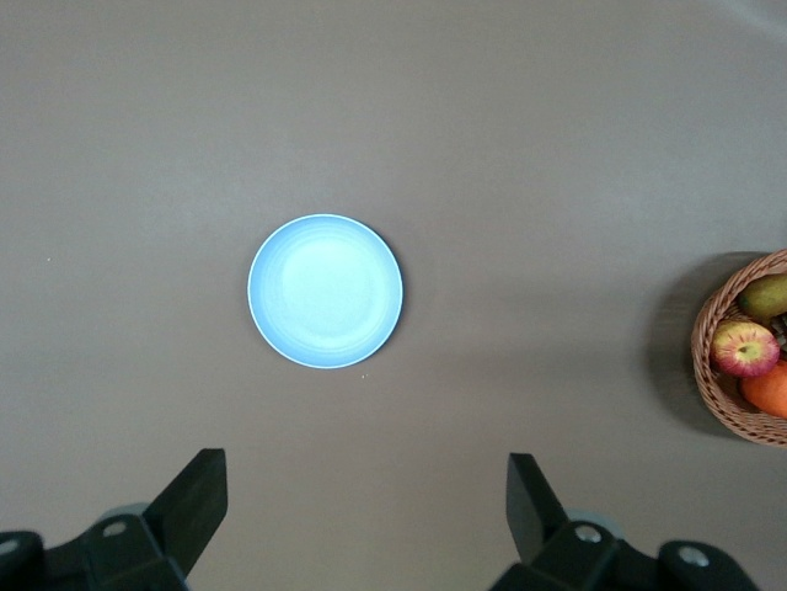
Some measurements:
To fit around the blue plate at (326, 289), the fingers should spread 19.9 cm.
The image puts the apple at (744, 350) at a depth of 55.5 cm.
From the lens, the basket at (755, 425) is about 58.9 cm away.
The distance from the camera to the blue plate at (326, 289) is 62.7 cm.
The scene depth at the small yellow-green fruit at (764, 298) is 55.8 cm.
